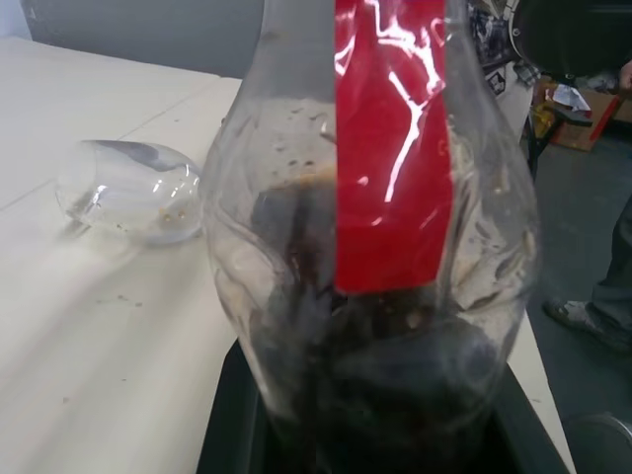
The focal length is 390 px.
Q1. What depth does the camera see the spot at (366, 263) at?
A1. 7.1cm.

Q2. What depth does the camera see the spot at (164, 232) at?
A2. 28.2cm.

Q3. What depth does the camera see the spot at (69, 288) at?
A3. 24.2cm.

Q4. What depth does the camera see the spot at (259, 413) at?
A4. 6.4cm.

